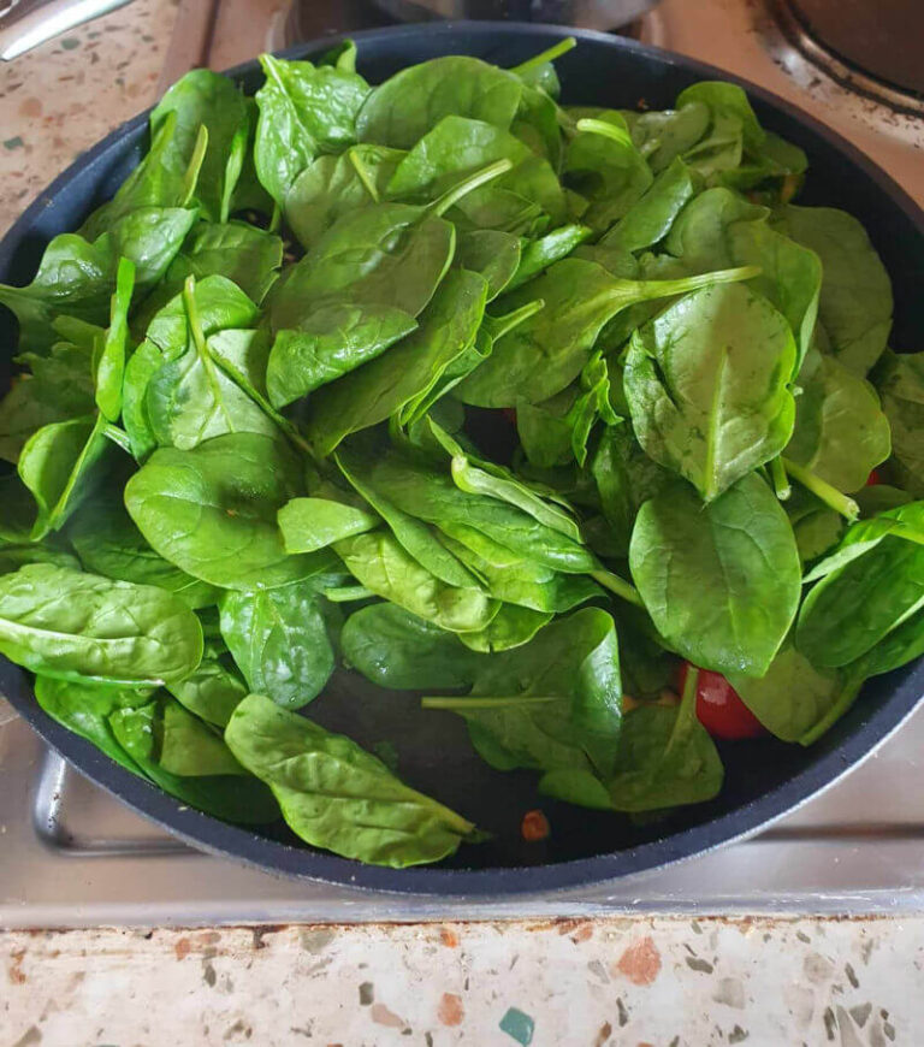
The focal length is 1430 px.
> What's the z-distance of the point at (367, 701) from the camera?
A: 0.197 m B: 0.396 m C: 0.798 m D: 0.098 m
B
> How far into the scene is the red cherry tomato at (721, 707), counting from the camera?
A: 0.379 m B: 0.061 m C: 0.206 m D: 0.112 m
A
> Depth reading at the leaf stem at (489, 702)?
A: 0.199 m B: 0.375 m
B
